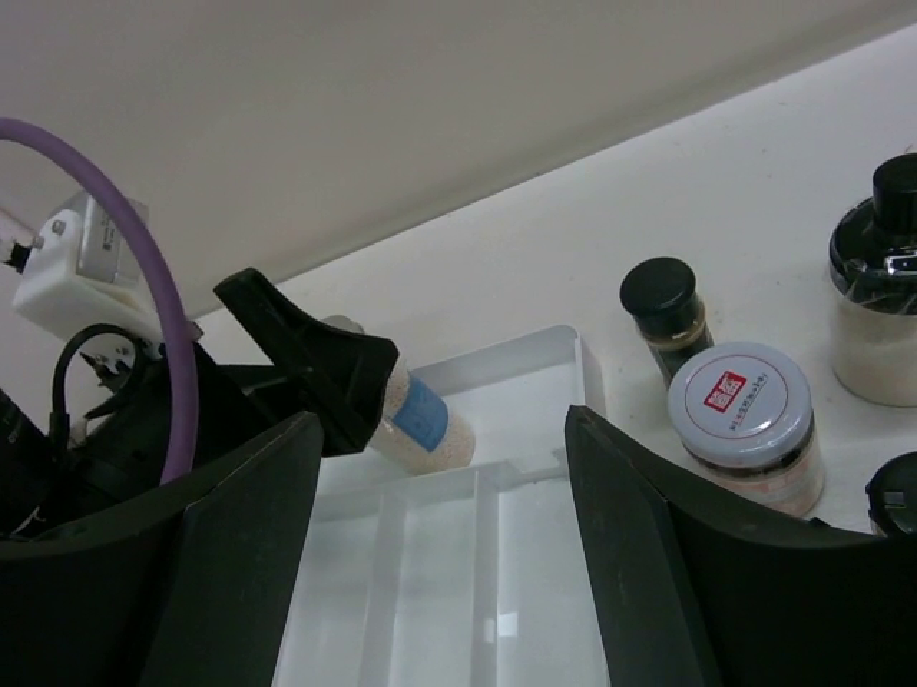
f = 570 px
the black-topped bottle @ (661, 299) lateral displacement from the fingertips (centimeters; use signs: + is left): -11.2
forward distance from the gripper tips along the gripper's pointing direction to the white-lidded jar @ (740, 400) (centimeters): 6.5
gripper approach distance the black-topped bottle @ (661, 299) (centimeters): 13.1
the white-lidded jar @ (740, 400) left/right of gripper: right
